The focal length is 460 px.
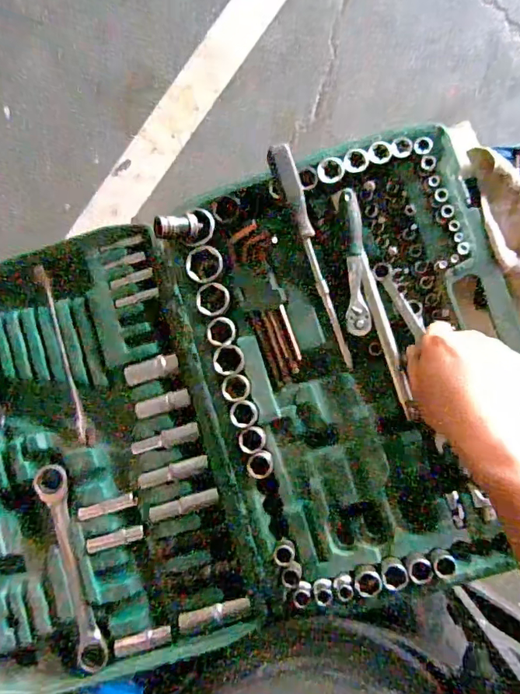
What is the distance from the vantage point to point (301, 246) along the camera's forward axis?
0.470 m

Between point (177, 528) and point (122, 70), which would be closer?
point (177, 528)

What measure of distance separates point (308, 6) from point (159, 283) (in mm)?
1166

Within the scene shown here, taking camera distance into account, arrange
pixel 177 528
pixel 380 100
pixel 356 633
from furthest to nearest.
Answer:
pixel 380 100 > pixel 177 528 > pixel 356 633

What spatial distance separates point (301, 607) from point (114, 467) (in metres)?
0.232

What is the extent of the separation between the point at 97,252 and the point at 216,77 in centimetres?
99.3

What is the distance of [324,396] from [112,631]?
325 millimetres

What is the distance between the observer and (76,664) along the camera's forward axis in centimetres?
47.3

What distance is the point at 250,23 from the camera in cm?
126.1

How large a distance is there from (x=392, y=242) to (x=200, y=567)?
38.5 cm

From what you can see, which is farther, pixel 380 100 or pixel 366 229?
pixel 380 100

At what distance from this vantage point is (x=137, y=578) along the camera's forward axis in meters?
0.482

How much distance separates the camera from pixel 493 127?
47.64 inches

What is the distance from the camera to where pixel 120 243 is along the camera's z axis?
1.633 feet

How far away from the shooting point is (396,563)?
44.9 cm

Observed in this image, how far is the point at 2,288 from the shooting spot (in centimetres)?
50.7

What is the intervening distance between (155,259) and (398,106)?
3.370 ft

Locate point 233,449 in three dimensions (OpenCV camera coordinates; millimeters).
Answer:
(-26, 102, 466)

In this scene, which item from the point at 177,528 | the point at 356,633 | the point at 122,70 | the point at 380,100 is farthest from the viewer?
the point at 122,70

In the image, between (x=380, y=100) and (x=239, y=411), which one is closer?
(x=239, y=411)

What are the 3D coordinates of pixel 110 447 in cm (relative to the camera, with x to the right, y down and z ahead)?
(-15.7, 10.6, 49.0)

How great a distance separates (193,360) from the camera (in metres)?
0.480

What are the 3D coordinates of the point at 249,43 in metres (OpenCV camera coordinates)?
(-0.030, -0.824, 1.260)
